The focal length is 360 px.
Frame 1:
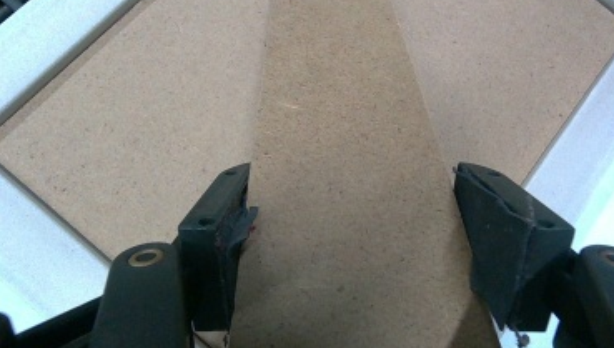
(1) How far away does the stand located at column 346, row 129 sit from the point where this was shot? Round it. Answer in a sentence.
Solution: It's roughly 4 inches from the lens.
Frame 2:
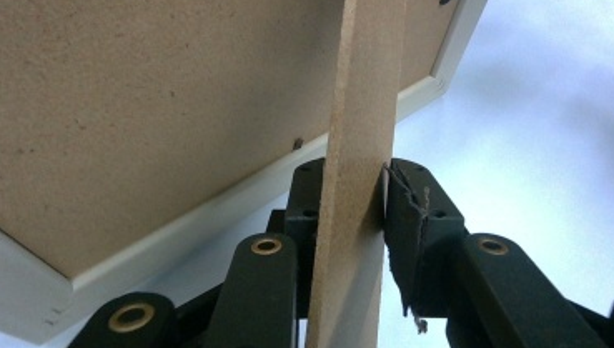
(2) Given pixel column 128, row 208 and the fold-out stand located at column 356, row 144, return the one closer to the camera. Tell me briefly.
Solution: Should be the fold-out stand located at column 356, row 144.
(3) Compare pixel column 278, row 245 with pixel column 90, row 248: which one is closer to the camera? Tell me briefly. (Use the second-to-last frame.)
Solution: Should be pixel column 278, row 245.
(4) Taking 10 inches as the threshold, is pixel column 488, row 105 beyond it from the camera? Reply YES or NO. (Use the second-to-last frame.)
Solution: NO.
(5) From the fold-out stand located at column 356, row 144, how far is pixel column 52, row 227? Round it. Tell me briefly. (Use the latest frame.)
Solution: 4 inches or so.
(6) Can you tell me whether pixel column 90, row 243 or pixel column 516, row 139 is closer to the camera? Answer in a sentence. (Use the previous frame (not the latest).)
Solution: Pixel column 90, row 243 is in front.
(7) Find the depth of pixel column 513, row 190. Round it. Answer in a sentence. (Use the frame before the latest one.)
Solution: I'd estimate 3 inches.
